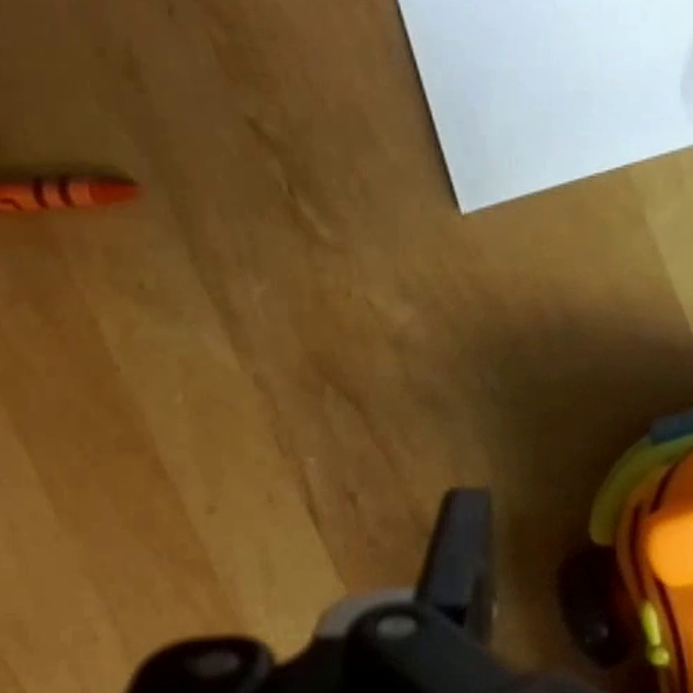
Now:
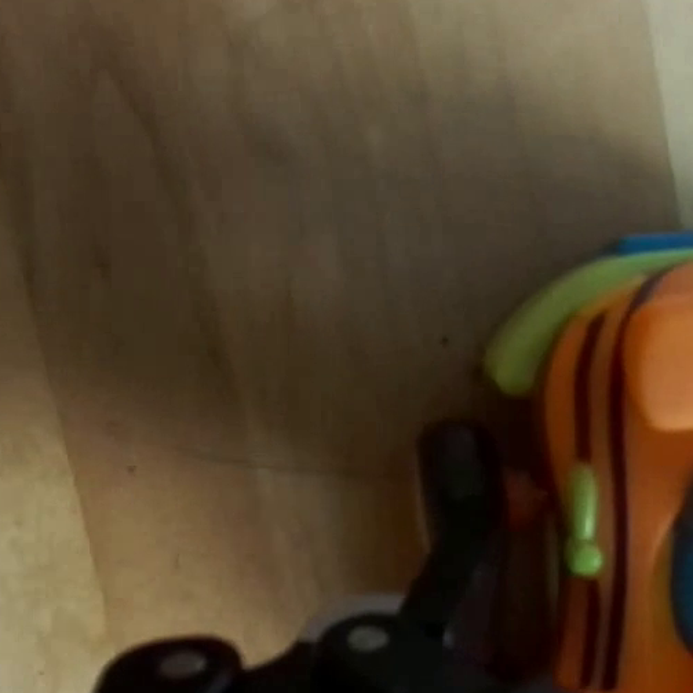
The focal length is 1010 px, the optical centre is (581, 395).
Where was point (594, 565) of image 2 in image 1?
[665, 659]
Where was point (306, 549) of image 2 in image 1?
[510, 647]
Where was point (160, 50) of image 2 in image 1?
[355, 358]
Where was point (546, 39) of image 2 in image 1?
[591, 285]
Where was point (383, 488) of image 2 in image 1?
[549, 601]
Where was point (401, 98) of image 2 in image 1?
[506, 349]
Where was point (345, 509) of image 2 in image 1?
[528, 618]
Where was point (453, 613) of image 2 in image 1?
on the gripper
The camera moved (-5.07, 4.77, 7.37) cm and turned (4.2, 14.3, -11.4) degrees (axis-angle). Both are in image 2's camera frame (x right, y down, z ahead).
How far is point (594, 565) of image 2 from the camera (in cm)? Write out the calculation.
Same point in image 1: (665, 659)
Lens distortion: small
Without the rotation = (665, 659) rotated by (-4.2, -14.3, 11.4) degrees = (348, 731)
Shift in x = 348 − 594 = -246 px
Pixels from centre = 348 − 581 = -233 px
Depth = (focal length × move right − pixels from centre × move ahead) ÷ shift = (1010 × (-5.07) − (-233) × 7.37) ÷ (-246) = (-5120.7 − (-1717.21)) ÷ (-246) = -3403.49 ÷ (-246) = 13.8 cm
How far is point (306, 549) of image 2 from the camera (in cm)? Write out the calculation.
Same point in image 1: (510, 647)
Lens distortion: small
Without the rotation = (510, 647) rotated by (-4.2, -14.3, 11.4) degrees = (182, 697)
Shift in y = 697 − 549 = 148 px
Pixels from centre = 697 − 395 = 302 px
Depth = (focal length × move down − pixels from centre × move ahead) ÷ shift = (1010 × 4.77 − 302 × 7.37) ÷ 148 = (4817.7 − 2225.74) ÷ 148 = 2591.96 ÷ 148 = 17.5 cm
